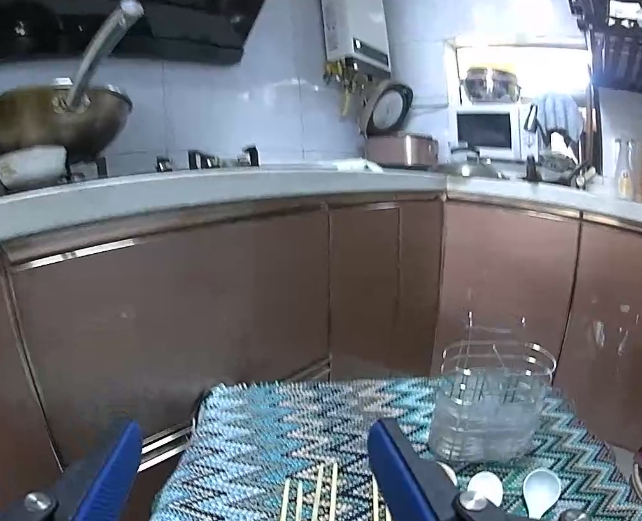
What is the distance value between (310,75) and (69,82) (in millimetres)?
1179

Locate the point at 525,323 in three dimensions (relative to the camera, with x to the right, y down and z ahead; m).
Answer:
(0.637, 0.167, 1.077)

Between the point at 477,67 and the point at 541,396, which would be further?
the point at 477,67

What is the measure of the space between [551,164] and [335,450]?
1434mm

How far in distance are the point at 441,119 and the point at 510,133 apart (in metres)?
0.346

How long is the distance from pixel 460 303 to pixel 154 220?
3.349 feet

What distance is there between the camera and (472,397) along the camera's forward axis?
398 millimetres

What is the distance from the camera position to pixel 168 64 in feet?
3.303

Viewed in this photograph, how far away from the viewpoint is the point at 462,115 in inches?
62.75

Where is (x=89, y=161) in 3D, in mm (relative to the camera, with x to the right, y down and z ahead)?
(-430, -206, 640)

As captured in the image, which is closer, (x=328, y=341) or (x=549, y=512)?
(x=549, y=512)

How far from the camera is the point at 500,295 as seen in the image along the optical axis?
1.124 metres

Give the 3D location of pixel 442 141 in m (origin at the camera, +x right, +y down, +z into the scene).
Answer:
(0.570, -0.557, 1.699)

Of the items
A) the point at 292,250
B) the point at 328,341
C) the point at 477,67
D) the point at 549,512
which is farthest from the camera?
the point at 477,67

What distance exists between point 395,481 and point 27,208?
1.407 feet

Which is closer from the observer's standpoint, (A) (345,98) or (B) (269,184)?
(B) (269,184)

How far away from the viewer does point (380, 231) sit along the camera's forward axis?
90.7 cm

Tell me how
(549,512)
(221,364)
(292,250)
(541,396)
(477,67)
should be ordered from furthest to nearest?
(477,67)
(292,250)
(221,364)
(541,396)
(549,512)

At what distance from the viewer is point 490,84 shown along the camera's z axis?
4.840 ft

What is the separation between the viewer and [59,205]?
36.3 centimetres

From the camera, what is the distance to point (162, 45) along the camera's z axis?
921 mm

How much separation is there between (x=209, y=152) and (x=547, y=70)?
1485 mm

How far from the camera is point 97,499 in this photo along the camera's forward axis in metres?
0.069
